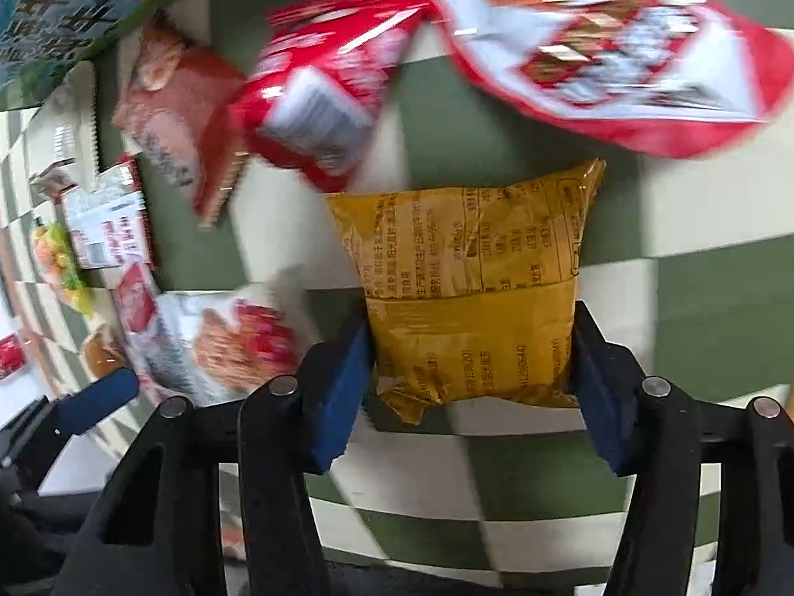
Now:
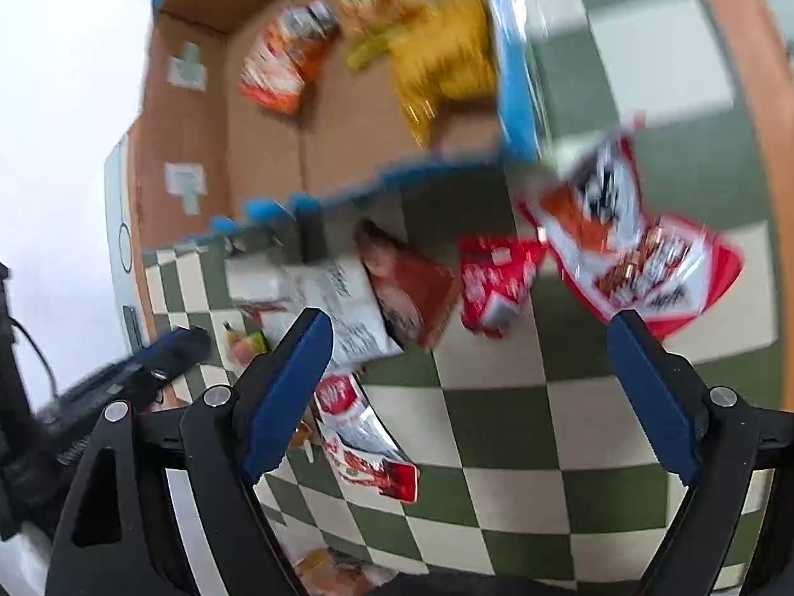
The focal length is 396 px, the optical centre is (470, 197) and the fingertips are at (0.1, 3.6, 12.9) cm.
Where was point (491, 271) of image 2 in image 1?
[307, 36]
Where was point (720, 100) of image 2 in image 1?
out of view
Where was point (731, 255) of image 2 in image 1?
[784, 46]
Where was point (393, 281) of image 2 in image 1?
[167, 99]
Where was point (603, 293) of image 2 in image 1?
[539, 85]
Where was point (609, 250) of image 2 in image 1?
[551, 5]
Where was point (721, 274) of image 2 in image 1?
[769, 72]
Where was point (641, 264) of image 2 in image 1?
[617, 38]
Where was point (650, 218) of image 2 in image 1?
out of view
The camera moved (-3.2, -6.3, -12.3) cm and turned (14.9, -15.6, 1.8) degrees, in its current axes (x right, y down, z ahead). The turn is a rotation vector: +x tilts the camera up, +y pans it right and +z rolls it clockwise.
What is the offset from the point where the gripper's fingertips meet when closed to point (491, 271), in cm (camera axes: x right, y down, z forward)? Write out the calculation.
Match in image 1: (307, 36)
Lens distortion: noticeable, but triangulation still works here
Corrected for the turn = (307, 36) rotated by (-14.9, 15.6, -1.8) degrees = (427, 157)
Shift in y = 157 - 271 = -114 px
Pixels from centre = 157 - 197 = -40 px
Depth = (focal length * move down - pixels from centre * move ahead) / shift = (396 * (-6.3) - (-40) * (-12.3)) / (-114) = (-2494.8 - 492) / (-114) = -2986.8 / (-114) = 26.2 cm
Right of the camera = (x - centre x) * depth / focal length = (491 - 470) * 26.2 / 396 = 1.4 cm
Down from the camera = (y - centre y) * depth / focal length = (271 - 197) * 26.2 / 396 = 4.9 cm
From the fingertips = (right, down, depth) - fingertips = (1.4, 4.9, 26.2) - (0.1, 3.6, 12.9) = (1.3, 1.3, 13.3) cm
Between the fingers? no
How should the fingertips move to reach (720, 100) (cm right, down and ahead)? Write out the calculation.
Match in image 1: out of view, so can't triangulate
Estimated depth ~ 21.0 cm
Right of the camera ~ 15.9 cm
Down from the camera ~ -6.2 cm
From the fingertips = (right, down, depth) - fingertips = (15.9, -6.2, 21.0) - (0.1, 3.6, 12.9) = (15.8, -9.8, 8.1) cm
Between the fingers? no
